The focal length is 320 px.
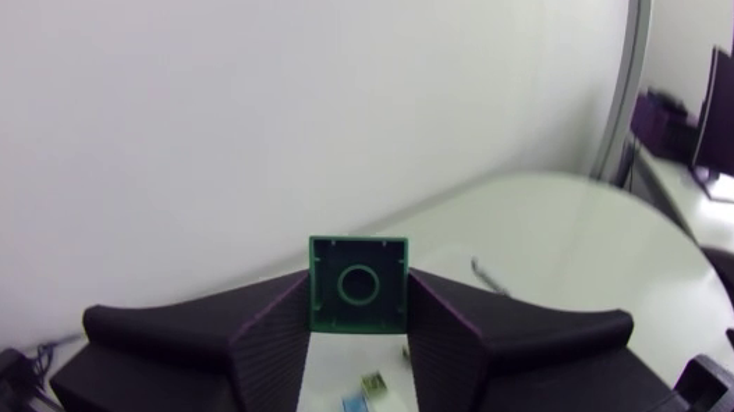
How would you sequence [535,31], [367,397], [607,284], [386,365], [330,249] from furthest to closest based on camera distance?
1. [535,31]
2. [607,284]
3. [386,365]
4. [367,397]
5. [330,249]

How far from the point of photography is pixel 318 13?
40.1cm

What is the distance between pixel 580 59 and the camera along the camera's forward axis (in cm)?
82.7

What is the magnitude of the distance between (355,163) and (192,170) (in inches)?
11.73

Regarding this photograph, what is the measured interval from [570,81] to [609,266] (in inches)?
25.79

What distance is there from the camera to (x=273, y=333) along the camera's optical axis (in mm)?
64

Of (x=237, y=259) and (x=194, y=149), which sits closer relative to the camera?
(x=194, y=149)

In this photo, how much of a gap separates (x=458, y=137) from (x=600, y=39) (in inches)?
33.68

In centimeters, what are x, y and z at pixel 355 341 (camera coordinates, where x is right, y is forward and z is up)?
(-1.7, 48.1, -22.2)

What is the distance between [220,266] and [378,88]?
0.449 meters

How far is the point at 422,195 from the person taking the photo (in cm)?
75.2

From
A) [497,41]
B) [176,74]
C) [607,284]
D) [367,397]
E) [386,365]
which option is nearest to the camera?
[176,74]

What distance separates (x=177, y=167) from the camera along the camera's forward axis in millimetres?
422

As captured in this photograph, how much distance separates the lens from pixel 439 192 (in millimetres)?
781

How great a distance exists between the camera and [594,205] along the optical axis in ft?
2.336

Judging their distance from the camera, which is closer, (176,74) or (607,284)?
(176,74)

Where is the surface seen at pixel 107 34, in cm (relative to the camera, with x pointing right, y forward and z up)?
(-33.7, 26.0, 22.1)

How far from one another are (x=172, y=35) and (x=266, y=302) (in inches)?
16.64

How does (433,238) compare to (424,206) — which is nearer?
(433,238)

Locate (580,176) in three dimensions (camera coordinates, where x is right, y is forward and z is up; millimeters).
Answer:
(1093, 1348, 140)

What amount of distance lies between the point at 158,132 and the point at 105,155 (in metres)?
0.095

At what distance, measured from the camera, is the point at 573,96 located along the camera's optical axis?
91.2cm

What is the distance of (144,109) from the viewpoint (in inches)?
13.69
